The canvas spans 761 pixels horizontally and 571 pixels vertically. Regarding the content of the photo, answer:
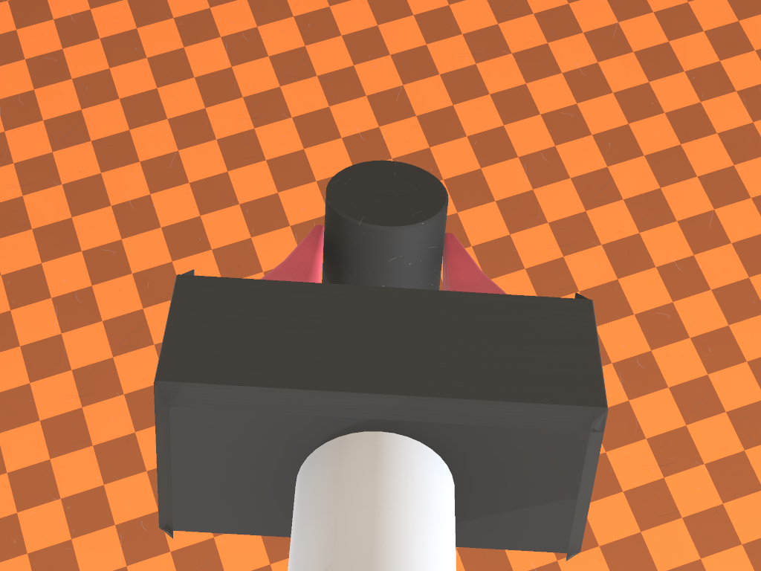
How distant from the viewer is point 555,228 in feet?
5.391

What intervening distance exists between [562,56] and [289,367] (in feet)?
4.430

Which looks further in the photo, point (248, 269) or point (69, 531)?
point (248, 269)

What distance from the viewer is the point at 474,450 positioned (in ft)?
1.446

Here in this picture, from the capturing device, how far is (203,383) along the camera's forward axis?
43.5cm

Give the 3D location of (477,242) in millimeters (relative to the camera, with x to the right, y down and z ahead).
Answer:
(101, -45, 1636)

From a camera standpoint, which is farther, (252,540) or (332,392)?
(252,540)

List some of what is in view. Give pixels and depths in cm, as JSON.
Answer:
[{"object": "cylinder", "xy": [384, 227], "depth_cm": 51.7}]

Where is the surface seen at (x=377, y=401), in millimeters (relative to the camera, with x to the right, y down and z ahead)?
(-1, 32, 435)

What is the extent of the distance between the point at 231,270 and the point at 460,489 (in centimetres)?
118.8

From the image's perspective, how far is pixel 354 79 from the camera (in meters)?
1.730

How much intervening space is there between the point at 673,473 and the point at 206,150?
0.598 meters

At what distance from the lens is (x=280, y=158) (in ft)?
5.524

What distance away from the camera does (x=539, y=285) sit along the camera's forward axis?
1613 mm

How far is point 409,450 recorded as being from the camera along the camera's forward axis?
0.430 metres

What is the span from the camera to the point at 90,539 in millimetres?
1491

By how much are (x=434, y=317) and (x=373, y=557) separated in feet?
0.302
